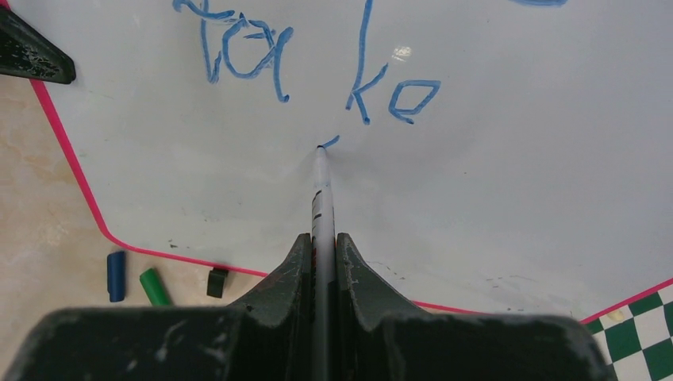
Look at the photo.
At what distance from the camera does the marker at (321, 190) appear (inches)? No need to be exact.
Answer: 6
does the camera sit more than 5 inches from the whiteboard at (516, 198)
Answer: Yes
what is distance of the surface at (236, 45) to the camera
[inches] No need to be exact.
Answer: 6
Kindly provide the distance between the whiteboard at (516, 198) and the marker at (321, 190). [inches] No need to be exact.
Answer: 5
Relative to the camera, is the surface at (353, 272) nearer than the surface at (216, 97)?
Answer: Yes
